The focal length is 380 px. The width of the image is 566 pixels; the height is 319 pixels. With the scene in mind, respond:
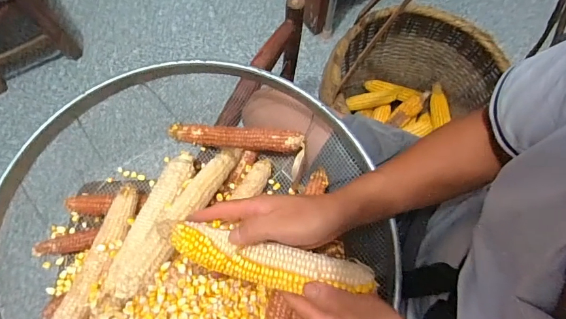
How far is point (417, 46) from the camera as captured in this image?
2.973 feet

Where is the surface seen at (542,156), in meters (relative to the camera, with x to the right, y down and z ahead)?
(0.203, -0.002, 0.294)

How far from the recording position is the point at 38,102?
102.2 centimetres

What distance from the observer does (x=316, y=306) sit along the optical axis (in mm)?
380

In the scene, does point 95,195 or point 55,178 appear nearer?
point 95,195

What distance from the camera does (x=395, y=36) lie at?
90.3 cm

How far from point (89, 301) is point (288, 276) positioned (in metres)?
0.26

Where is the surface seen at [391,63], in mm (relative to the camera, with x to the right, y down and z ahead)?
(276, -244, 959)

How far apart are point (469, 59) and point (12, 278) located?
117.4 cm

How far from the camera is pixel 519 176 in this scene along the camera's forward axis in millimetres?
320

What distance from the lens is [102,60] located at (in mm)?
1079

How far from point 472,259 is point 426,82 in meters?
0.69

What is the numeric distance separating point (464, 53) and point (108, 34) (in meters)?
0.97

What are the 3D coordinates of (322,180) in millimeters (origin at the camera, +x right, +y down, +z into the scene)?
(53, 29, 508)

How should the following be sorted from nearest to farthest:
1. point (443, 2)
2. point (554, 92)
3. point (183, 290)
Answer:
1. point (554, 92)
2. point (183, 290)
3. point (443, 2)

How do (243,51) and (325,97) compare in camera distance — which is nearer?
(325,97)

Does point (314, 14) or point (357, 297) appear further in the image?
point (314, 14)

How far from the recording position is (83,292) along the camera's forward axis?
462 mm

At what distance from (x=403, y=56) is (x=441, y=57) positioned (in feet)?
0.29

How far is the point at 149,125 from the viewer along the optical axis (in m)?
1.02

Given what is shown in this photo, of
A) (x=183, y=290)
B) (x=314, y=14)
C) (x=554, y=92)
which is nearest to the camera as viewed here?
(x=554, y=92)

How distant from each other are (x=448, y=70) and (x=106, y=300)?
0.86 m

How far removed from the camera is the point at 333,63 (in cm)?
75.5
